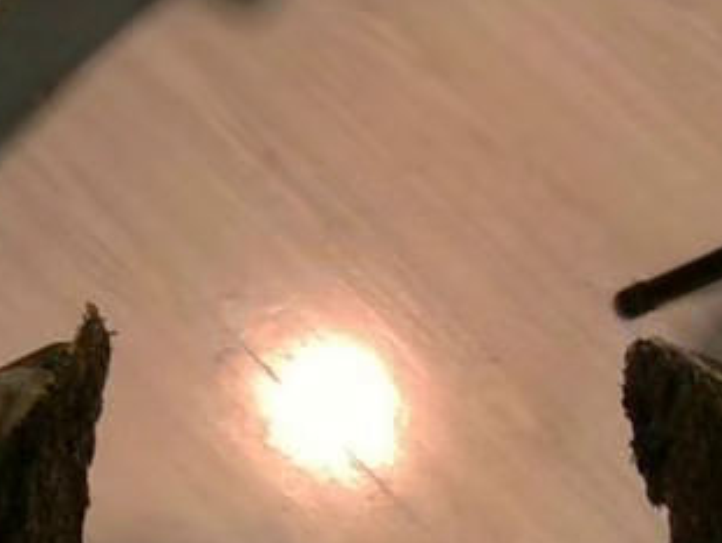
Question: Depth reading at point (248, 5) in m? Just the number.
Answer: 0.716

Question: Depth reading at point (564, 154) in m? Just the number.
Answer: 0.702

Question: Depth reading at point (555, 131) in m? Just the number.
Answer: 0.706

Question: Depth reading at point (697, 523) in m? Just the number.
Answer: 0.096

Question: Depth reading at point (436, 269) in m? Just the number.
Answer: 0.680

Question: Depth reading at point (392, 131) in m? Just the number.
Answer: 0.697

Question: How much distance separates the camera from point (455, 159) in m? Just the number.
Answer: 0.696

